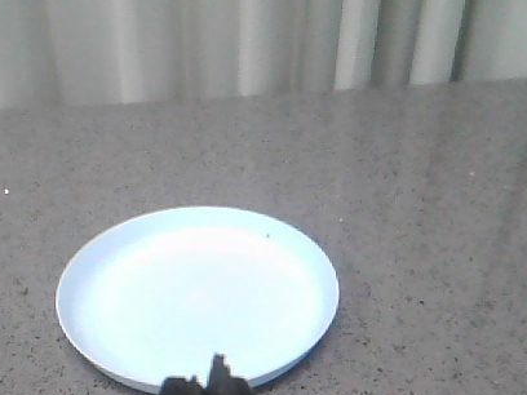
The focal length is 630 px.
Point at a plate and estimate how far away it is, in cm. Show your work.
Pixel: (178, 287)
Edge pixels: (56, 307), (337, 288)
Span in the image = sqrt((337 - 56)^2 + (307 - 288)^2) = 282 px
Real span: about 18.1 cm
Depth = focal length * real span / span in the image = 630 * 18.1 / 282 = 40.4 cm
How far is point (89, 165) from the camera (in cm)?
58.6
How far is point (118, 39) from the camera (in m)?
0.651
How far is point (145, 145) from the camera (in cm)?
61.6
